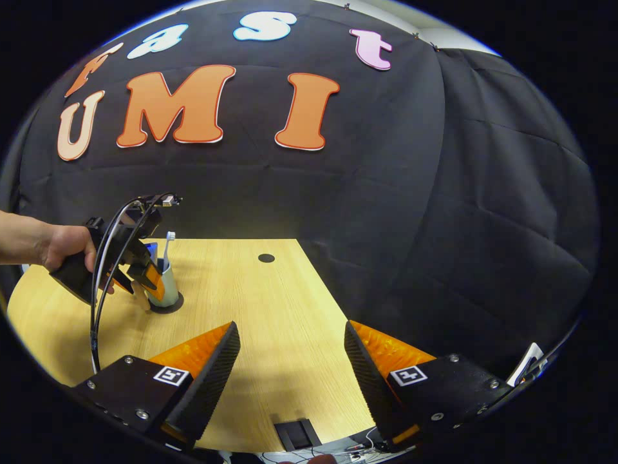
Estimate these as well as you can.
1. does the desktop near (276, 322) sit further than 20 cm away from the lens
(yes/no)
Yes.
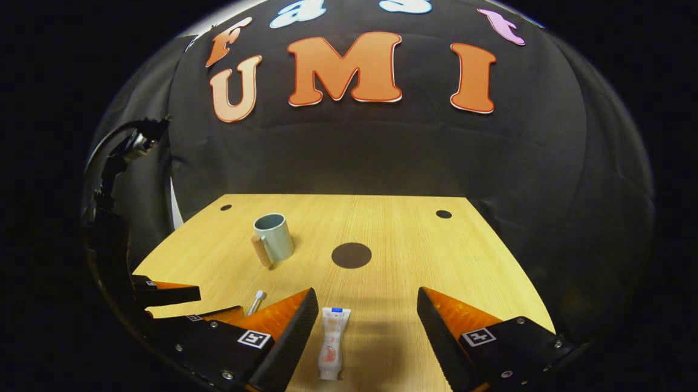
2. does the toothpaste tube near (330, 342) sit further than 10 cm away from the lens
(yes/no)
Yes.
